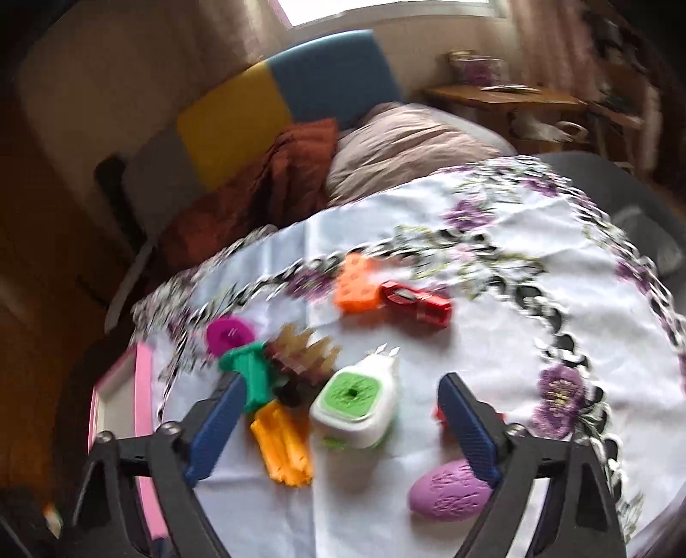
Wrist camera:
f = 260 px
Question: Can you tell how far the spot at (398, 432) is from the camera?
Answer: about 17.6 cm

Question: Estimate how far from the lens the spot at (348, 499) is.
Answer: about 15.1 cm

Question: What's the distance from my viewpoint to the spot at (269, 473)?
Answer: about 18.0 cm

Question: how far apart the spot at (558, 304) and the spot at (410, 139)
Answer: about 42.5 cm

Question: Quick one: depth of the spot at (558, 304)?
Answer: about 18.0 cm

Question: How far apart are the spot at (348, 499) and the spot at (269, 473) in real space, point to point?
Answer: about 7.1 cm

Question: closer one? the spot at (410, 139) / the spot at (340, 94)
Answer: the spot at (410, 139)

